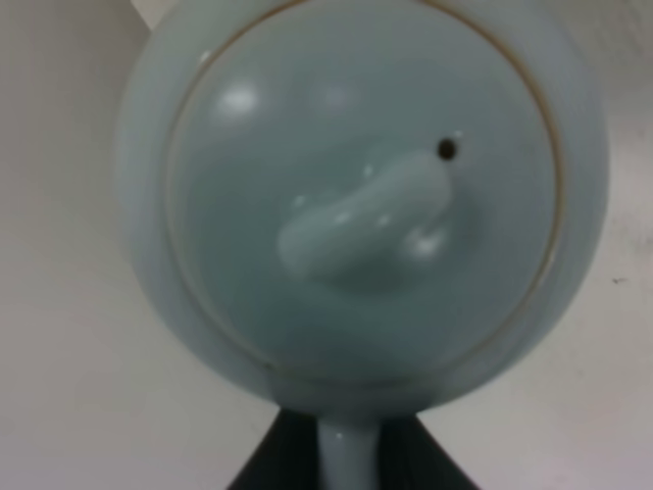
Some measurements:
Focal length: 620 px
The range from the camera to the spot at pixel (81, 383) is 30 cm.
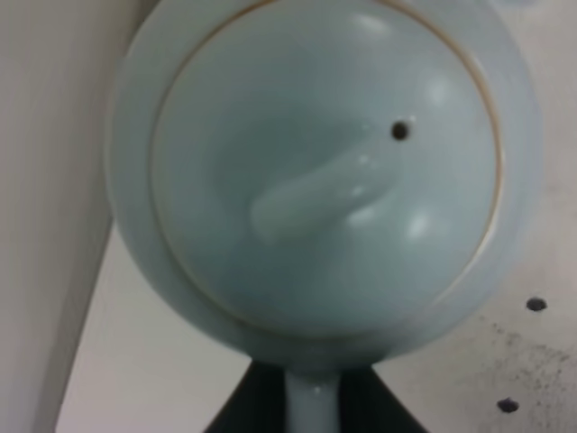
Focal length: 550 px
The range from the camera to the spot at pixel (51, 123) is 37 cm.
